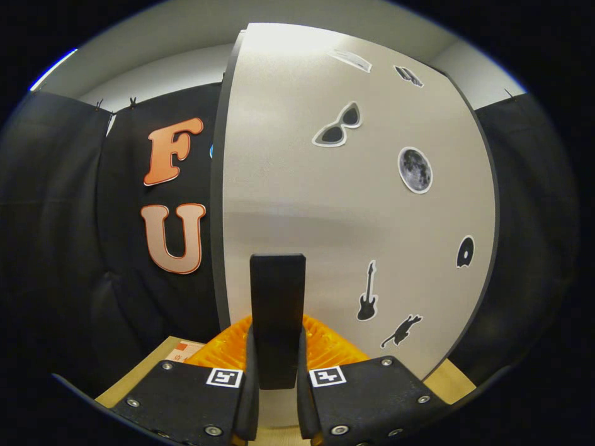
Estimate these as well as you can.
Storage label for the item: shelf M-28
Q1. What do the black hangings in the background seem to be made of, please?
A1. Dark fabric

Q2. Is the surface at x=198, y=340 nearer to the camera than the surface at x=223, y=367, or the other way round?
A2. The surface at x=223, y=367

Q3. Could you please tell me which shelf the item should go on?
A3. The item should go on shelf M-28.

Q4. Compared with the surface at x=133, y=314, is the dark upright handle seen at x=277, y=309 farther from the camera? Yes or no?
A4. No

Q5. Checking: how far is the surface at x=155, y=129 from my camera right now?
A5. 0.646m

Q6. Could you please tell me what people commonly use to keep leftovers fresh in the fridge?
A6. A sealed container

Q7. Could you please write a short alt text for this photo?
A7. A gripper holds a dark upright object in front of a pale panel decorated with stickers.

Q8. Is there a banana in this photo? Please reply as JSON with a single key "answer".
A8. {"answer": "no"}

Q9. Tell me if the surface at x=174, y=236 is beyond 1.3m from the camera. Yes or no?
A9. No

